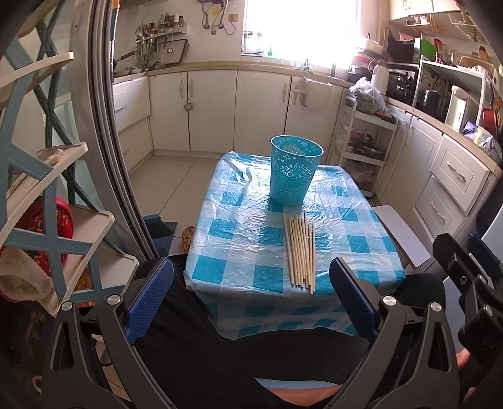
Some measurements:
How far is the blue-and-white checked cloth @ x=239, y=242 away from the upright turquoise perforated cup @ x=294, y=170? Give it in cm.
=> roughly 20.7 cm
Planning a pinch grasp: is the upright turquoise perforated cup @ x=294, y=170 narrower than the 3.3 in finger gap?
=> no
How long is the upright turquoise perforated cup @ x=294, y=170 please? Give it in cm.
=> roughly 19.3 cm
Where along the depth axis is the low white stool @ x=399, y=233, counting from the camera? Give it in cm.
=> roughly 68.0 cm
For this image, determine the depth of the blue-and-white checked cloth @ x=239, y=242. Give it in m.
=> roughly 0.409 m
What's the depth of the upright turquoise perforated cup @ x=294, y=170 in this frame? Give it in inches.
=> roughly 17.3 in
